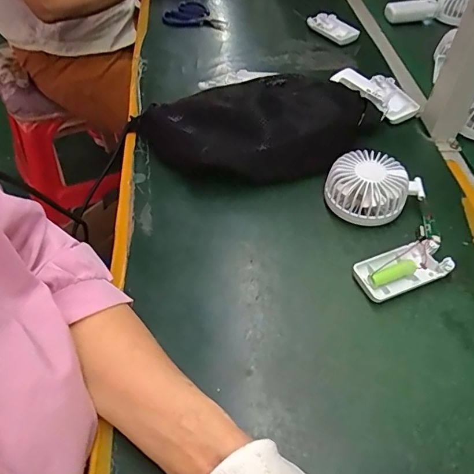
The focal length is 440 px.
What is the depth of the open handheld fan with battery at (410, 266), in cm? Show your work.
Opposite edges: (356, 149), (413, 289)
True size: about 16.0 cm
Size in the image = sqrt((413 - 356)^2 + (289 - 149)^2) = 151 px
Depth = focal length * true size / size in the image = 440 * 16.0 / 151 = 46.6 cm
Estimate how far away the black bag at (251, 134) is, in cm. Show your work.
Opposite edges: (148, 144), (367, 104)
True size: about 28.1 cm
Size in the image = sqrt((367 - 148)^2 + (144 - 104)^2) = 223 px
Depth = focal length * true size / size in the image = 440 * 28.1 / 223 = 55.4 cm
